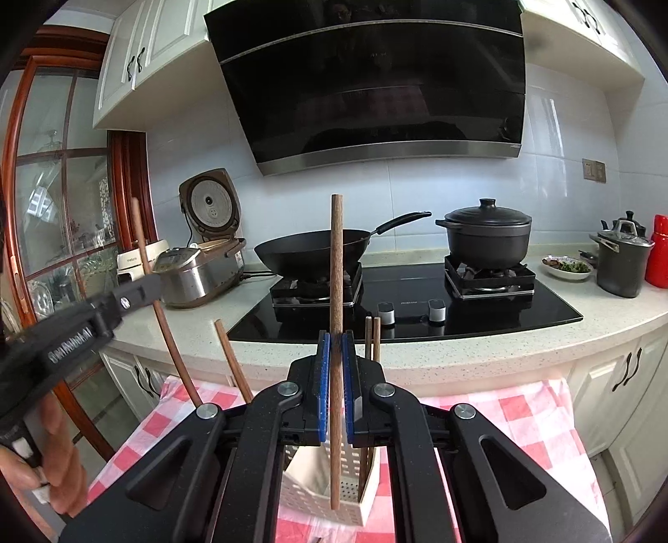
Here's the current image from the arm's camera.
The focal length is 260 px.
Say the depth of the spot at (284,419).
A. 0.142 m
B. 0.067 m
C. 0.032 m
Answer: B.
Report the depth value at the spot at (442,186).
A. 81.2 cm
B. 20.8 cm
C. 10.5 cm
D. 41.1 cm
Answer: A.
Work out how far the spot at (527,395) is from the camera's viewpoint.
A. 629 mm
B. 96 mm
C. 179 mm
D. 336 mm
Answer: D.
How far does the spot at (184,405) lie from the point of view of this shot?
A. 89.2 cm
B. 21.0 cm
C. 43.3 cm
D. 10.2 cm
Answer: C.
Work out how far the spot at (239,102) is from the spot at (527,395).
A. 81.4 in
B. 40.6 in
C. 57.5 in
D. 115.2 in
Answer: B.
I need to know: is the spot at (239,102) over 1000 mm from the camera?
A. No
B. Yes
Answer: A.
